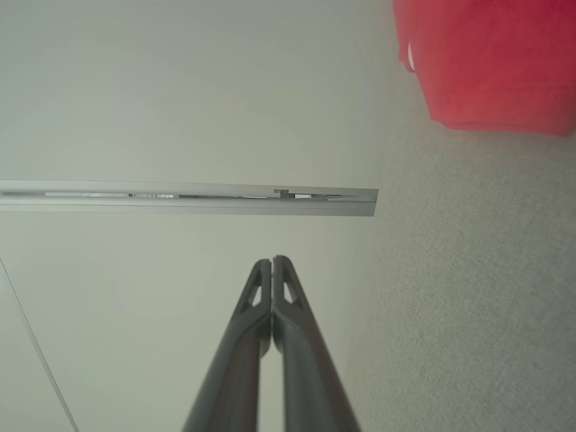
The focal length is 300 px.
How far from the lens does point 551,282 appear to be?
0.15m

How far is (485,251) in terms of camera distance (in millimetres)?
196

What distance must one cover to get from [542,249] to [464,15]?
0.432 ft

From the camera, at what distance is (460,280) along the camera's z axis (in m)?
0.22

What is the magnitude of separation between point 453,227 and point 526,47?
132 millimetres

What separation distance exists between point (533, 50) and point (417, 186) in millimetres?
173

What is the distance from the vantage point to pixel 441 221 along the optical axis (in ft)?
0.81

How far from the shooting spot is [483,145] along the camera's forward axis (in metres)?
0.20

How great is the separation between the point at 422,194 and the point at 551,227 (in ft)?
0.44

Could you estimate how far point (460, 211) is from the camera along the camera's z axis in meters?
0.22

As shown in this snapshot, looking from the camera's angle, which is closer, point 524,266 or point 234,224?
point 524,266

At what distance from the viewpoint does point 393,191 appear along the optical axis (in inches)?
14.10

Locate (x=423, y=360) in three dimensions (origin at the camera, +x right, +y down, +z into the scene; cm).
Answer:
(11.8, 12.6, 26.3)

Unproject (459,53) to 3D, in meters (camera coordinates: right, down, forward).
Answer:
(0.095, -0.091, 0.167)

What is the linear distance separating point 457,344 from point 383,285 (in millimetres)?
155

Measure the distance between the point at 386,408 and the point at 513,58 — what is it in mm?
359

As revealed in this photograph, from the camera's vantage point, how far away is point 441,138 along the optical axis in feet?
0.84

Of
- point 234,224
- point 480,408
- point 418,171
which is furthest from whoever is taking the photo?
point 234,224

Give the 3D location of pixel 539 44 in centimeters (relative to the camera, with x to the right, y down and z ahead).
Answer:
(10.6, -7.2, 12.6)

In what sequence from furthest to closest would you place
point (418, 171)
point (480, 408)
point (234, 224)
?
point (234, 224), point (418, 171), point (480, 408)

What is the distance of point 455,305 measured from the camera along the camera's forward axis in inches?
8.80

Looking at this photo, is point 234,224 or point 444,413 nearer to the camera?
point 444,413

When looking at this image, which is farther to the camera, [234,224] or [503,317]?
[234,224]
